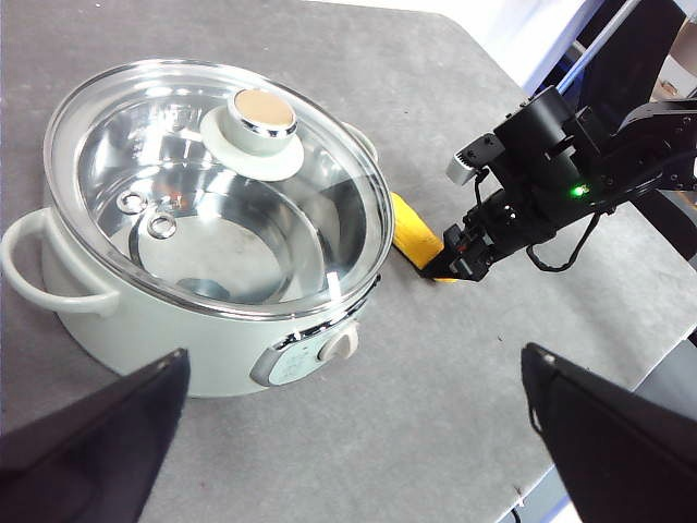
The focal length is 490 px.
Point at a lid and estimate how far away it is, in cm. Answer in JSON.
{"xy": [219, 184], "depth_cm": 45.1}
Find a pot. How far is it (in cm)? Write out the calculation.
Position in the image: (132, 327)
Edges: (45, 176), (375, 286)
Size in pixels = √((375 − 45)² + (286 − 176)²) = 348 px
Actual size ≈ 21.7 cm
Depth = focal length × actual size ÷ size in pixels = 490 × 21.7 ÷ 348 = 30.6 cm
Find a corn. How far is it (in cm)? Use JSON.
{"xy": [411, 230], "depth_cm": 55.6}
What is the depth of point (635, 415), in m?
0.091
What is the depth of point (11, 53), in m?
0.518
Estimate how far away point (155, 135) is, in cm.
39.3
